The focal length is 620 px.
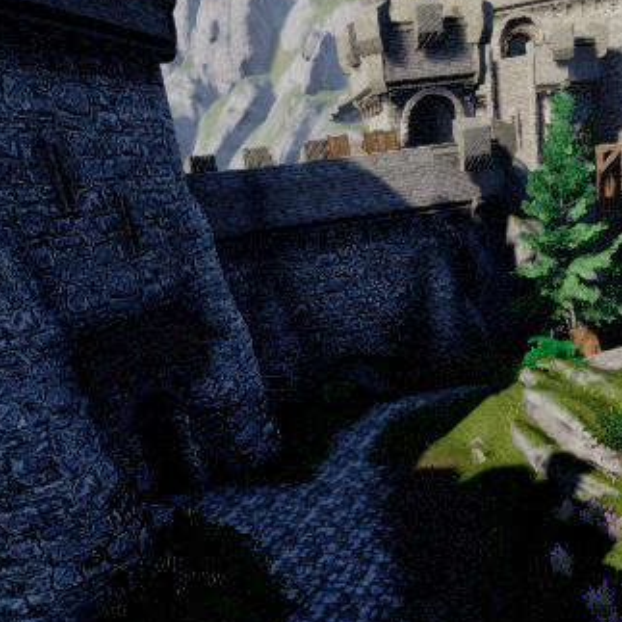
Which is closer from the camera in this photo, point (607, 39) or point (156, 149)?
point (156, 149)

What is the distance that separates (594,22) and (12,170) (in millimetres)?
41100

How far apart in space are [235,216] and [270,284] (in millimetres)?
3460

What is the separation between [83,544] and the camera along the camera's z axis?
15419mm

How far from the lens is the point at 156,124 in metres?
21.7

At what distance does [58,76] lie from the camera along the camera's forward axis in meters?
18.1

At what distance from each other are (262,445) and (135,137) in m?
11.1

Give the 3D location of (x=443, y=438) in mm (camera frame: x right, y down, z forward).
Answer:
(4991, 4757, 21946)

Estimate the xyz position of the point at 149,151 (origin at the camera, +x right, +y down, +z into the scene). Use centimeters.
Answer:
(-487, -479, 2117)

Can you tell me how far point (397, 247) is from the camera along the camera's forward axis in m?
30.1

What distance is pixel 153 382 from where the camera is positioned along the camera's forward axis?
19.9 meters

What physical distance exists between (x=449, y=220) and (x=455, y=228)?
1.54 feet

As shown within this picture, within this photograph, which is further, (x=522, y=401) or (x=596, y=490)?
(x=522, y=401)

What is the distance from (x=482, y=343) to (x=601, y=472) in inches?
557

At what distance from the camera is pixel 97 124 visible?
19.2 meters

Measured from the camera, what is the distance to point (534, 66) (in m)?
43.6

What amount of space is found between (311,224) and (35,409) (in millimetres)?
16558

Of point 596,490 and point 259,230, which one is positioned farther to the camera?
point 259,230

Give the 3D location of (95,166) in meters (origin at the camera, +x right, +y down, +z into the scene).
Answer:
(-5.81, -3.81, 18.91)

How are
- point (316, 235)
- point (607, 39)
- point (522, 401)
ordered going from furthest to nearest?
point (607, 39)
point (316, 235)
point (522, 401)

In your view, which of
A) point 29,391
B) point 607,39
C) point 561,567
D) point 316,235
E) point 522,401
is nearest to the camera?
point 561,567

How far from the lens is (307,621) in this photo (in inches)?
531

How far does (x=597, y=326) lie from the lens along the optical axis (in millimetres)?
24960
